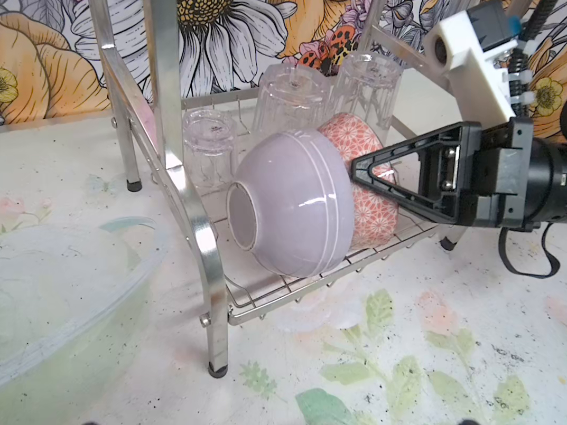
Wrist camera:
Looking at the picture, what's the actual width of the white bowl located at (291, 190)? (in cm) 9.6 cm or so.
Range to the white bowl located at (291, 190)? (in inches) About 9.7 in.
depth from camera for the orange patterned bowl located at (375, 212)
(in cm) Its depth is about 27.7 cm.
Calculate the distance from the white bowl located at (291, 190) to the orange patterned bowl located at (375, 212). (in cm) 7.4 cm
